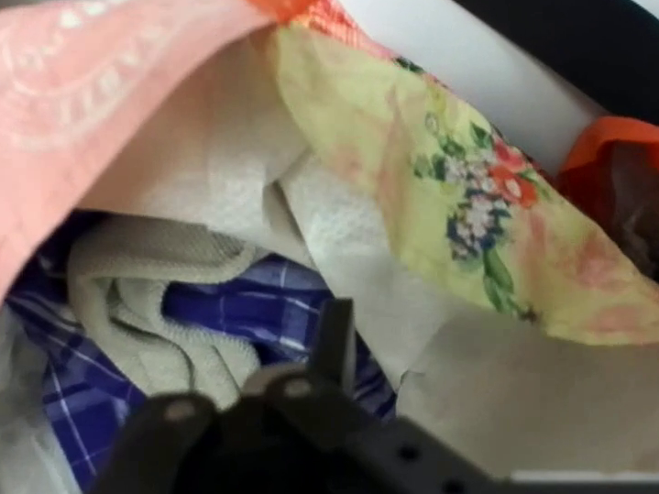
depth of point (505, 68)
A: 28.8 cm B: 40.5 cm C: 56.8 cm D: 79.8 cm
A
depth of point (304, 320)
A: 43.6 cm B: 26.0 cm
B
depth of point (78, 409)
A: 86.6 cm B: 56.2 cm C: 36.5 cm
C
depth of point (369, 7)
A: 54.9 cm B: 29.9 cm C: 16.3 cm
B
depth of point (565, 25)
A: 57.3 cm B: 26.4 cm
B
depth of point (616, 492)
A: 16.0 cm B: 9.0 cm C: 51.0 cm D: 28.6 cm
B
